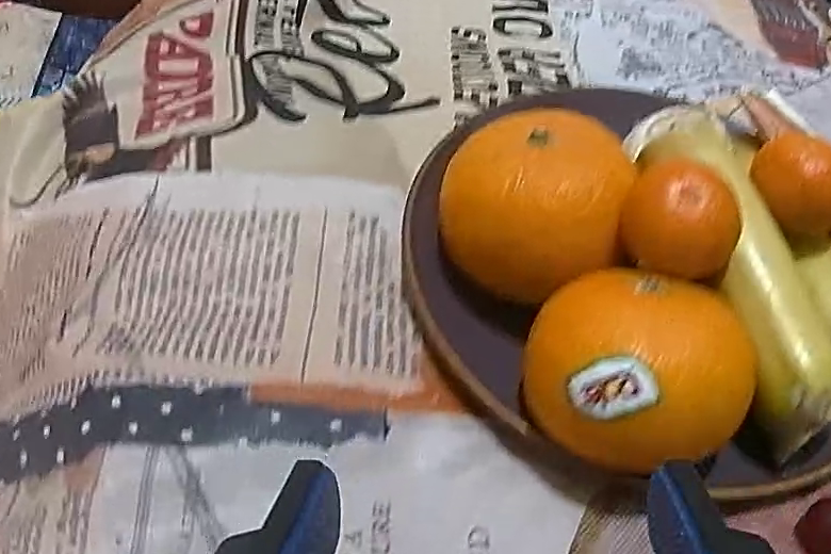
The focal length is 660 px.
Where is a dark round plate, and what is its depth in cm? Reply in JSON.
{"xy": [474, 335], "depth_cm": 19.8}
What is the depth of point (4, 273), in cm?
21.9
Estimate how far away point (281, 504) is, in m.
0.102
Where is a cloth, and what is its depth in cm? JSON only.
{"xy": [125, 300], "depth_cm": 19.2}
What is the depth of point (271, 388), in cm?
18.3
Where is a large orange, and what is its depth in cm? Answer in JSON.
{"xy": [640, 368], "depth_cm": 14.5}
